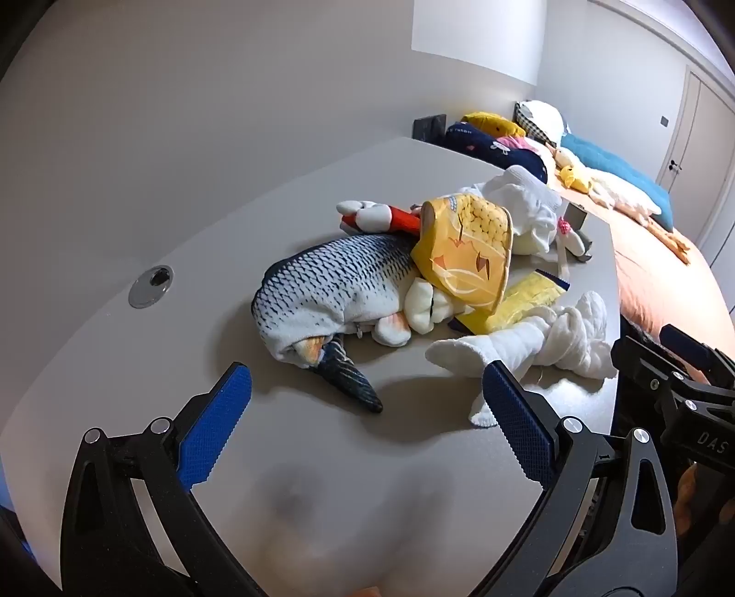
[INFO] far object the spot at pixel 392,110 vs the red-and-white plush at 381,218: the spot at pixel 392,110
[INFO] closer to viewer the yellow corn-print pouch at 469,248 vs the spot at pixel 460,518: the spot at pixel 460,518
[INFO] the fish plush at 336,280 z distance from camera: 186 millimetres
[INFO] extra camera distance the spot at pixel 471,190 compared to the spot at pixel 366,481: 130 millimetres
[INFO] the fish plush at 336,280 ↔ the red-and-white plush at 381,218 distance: 84 millimetres
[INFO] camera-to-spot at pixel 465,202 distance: 213 millimetres
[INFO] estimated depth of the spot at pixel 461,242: 213 millimetres
